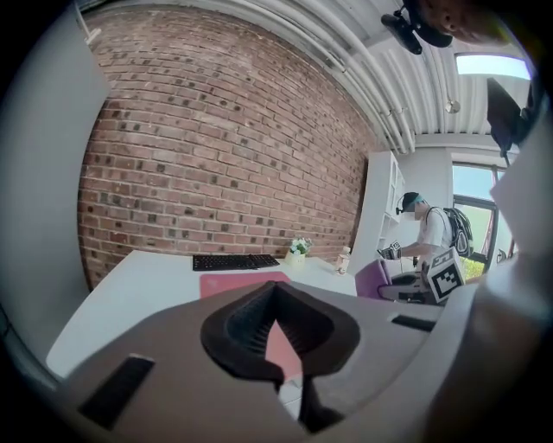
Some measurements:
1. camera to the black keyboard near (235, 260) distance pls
It's roughly 627mm from the lens.
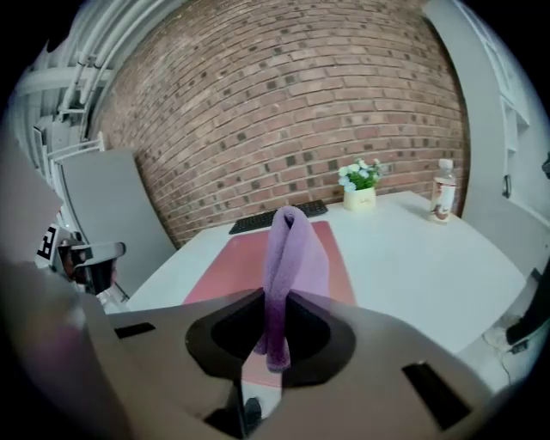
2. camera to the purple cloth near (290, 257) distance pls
It's roughly 97mm from the lens.
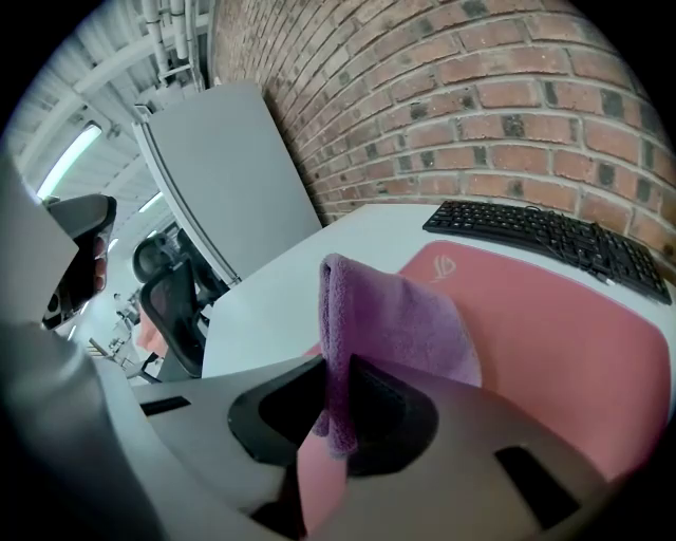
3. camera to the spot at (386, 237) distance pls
It's roughly 308mm from the lens.
